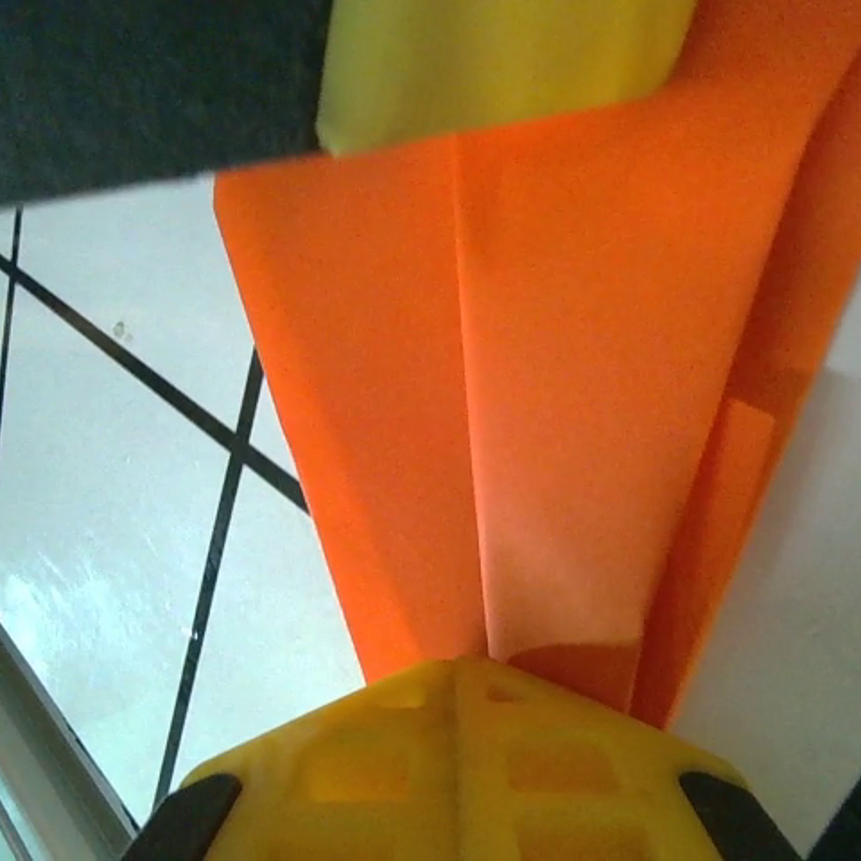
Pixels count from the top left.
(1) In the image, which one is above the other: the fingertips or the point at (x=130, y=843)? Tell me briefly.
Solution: The fingertips appear above the point at (x=130, y=843) in the image.
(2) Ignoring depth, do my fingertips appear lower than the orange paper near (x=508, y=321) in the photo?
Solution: Yes.
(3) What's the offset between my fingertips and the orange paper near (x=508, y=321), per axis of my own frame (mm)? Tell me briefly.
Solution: The move is 6 millimeters to the right, 48 millimeters up and 10 millimeters forward.
